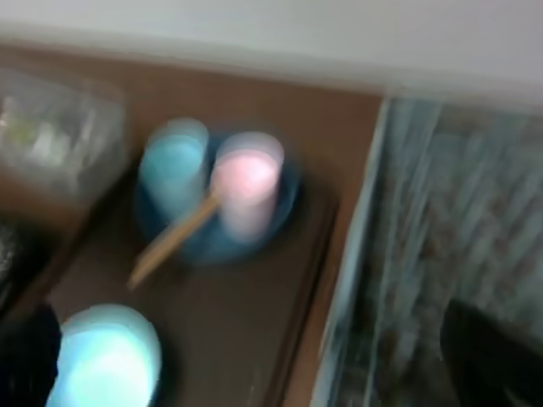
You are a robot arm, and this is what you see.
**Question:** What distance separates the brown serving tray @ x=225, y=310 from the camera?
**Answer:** Around 0.425 m.

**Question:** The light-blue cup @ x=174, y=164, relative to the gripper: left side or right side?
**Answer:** Left!

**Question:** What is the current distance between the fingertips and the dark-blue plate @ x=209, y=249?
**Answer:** It's 0.385 m.

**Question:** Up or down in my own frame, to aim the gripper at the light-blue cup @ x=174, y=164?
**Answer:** It's down in the gripper's frame.

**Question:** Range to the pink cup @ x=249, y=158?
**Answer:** The depth is 0.473 m.

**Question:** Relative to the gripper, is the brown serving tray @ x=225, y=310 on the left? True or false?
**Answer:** true

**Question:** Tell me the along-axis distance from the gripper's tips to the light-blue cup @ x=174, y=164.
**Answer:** 0.397 m from the fingertips.

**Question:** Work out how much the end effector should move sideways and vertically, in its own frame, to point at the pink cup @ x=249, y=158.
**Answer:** The gripper should go 0.007 m right and 0.092 m down.

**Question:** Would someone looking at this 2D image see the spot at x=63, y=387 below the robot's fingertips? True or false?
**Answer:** True.

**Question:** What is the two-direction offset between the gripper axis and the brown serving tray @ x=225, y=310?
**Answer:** It's 0.020 m left and 0.224 m down.

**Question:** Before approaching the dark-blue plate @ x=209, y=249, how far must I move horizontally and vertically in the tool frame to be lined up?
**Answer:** Move 0.041 m left and 0.193 m down.

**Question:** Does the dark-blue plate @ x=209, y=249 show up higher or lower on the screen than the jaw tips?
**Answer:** In the photo, the dark-blue plate @ x=209, y=249 appears higher than the jaw tips.

